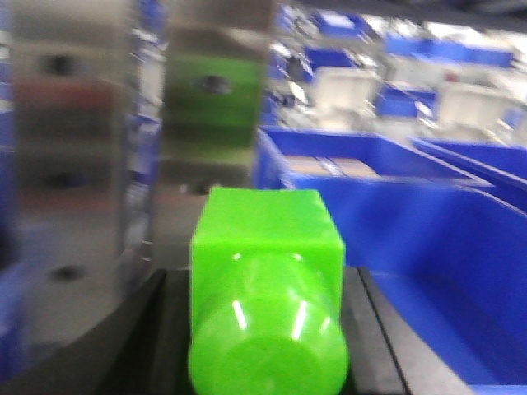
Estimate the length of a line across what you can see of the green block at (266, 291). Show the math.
Real size ≈ 3.3 cm
Endpoints: (190, 291), (342, 291)
Size in pixels = 342 - 190 = 152 px
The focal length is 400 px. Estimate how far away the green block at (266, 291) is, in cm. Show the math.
Distance from the camera = focal length * real size / size in pixels = 400 * 3.3 / 152 = 8.7 cm
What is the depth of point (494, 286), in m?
0.567
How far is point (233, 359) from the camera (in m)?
0.075
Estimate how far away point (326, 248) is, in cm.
8.8
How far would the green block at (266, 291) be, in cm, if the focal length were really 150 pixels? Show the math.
Distance from the camera = focal length * real size / size in pixels = 150 * 3.3 / 152 = 3.3 cm
